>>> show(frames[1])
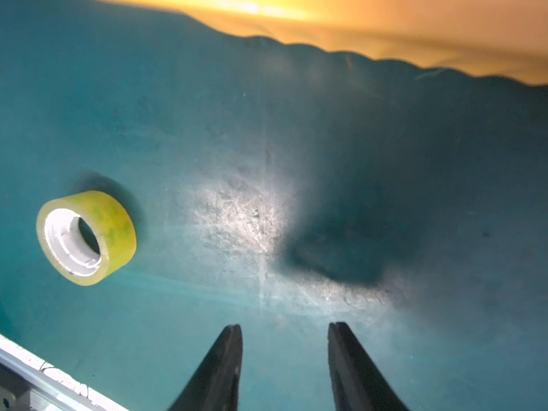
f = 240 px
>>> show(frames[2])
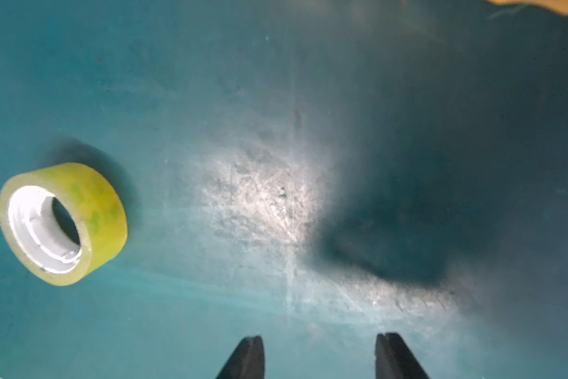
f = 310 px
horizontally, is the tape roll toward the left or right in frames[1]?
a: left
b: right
a
